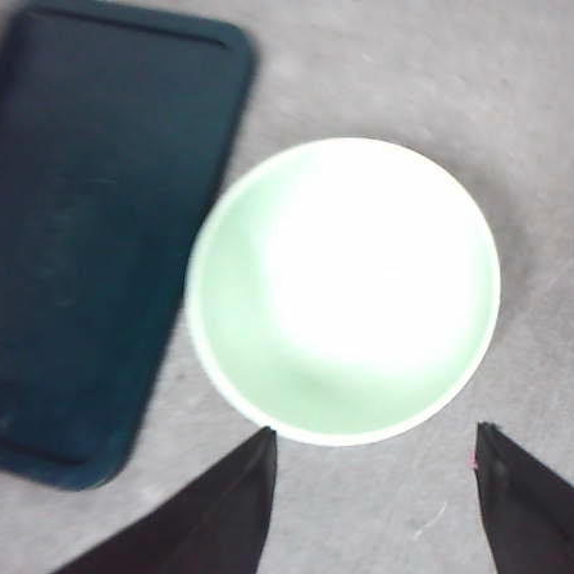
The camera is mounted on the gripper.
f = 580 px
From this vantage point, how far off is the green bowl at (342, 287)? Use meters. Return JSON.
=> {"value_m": 0.308}
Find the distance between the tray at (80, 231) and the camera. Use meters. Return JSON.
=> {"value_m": 0.319}
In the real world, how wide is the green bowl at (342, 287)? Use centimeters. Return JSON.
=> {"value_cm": 13.9}
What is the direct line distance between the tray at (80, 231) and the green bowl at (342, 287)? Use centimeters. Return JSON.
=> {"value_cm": 14.8}
